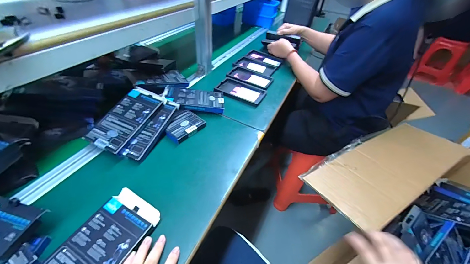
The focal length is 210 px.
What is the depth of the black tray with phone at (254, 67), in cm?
83.0
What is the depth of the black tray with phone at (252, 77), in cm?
76.0
